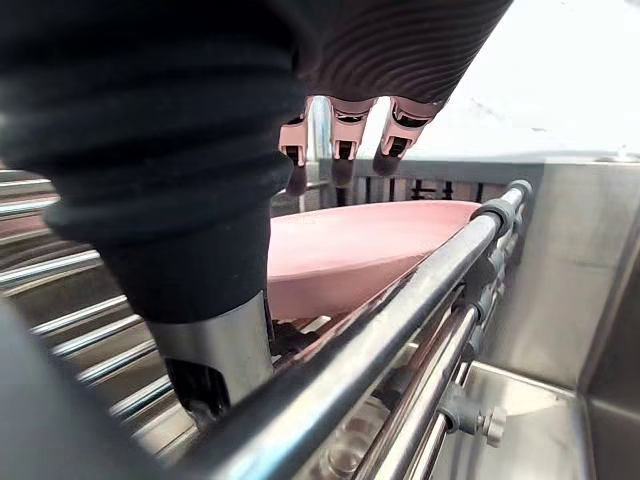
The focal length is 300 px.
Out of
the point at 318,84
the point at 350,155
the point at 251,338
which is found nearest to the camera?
the point at 251,338

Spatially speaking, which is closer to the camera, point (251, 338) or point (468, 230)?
point (251, 338)

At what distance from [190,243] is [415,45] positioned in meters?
0.07

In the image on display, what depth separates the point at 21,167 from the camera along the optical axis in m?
0.05

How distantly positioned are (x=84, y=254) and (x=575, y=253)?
35.7 cm

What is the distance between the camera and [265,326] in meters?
0.07

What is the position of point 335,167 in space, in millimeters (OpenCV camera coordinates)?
(14, -47, 171)

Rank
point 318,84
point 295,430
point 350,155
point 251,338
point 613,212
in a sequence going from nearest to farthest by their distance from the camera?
point 295,430, point 251,338, point 318,84, point 350,155, point 613,212

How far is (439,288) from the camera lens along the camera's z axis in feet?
0.26

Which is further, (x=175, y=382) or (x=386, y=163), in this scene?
(x=386, y=163)

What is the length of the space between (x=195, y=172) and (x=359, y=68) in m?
0.06

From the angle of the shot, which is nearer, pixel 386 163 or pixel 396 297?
pixel 396 297

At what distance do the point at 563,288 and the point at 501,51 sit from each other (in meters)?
0.29

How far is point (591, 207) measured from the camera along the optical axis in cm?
21.9

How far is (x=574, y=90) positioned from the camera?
32.2cm

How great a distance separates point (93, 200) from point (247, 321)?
0.109ft

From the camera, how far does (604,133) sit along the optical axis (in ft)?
1.03

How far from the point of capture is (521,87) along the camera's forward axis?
0.35 m

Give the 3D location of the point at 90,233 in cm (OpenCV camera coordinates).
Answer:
(-3.5, -0.3, 4.8)

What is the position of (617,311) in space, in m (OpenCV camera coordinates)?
(0.223, 0.044, 0.217)

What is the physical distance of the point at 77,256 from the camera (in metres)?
0.20

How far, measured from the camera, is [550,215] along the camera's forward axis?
0.23 meters

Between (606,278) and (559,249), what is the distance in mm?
36
